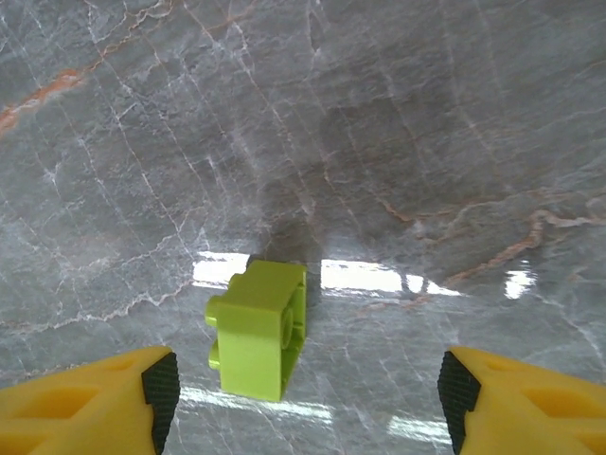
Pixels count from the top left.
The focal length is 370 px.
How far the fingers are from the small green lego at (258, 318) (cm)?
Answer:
1.9 cm.
